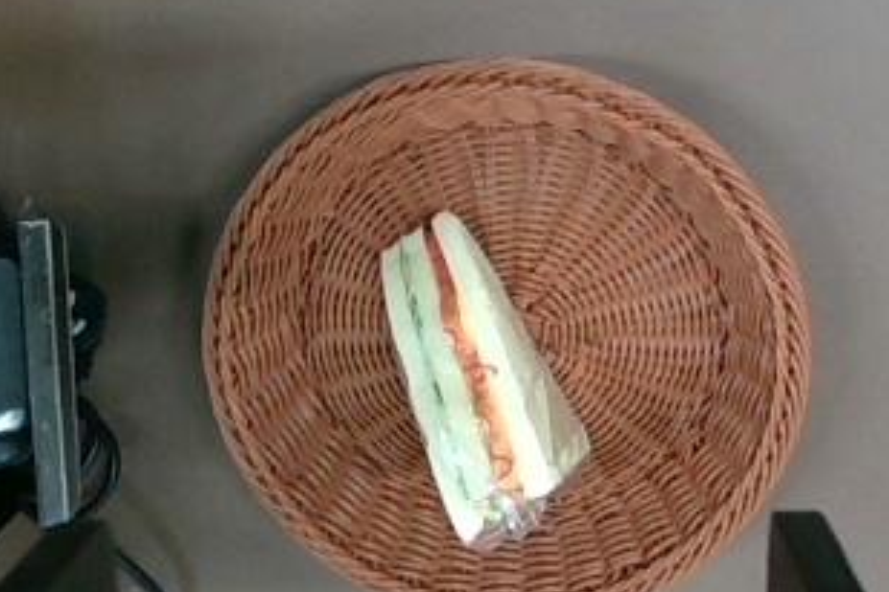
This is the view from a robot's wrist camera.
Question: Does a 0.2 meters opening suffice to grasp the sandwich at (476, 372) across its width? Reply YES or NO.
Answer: YES

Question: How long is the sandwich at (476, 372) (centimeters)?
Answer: 15.1 centimeters

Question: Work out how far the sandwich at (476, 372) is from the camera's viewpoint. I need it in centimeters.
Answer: 50.5 centimeters

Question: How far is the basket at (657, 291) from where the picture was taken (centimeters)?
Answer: 57.2 centimeters

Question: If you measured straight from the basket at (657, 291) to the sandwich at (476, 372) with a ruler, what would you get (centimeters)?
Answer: 11.2 centimeters

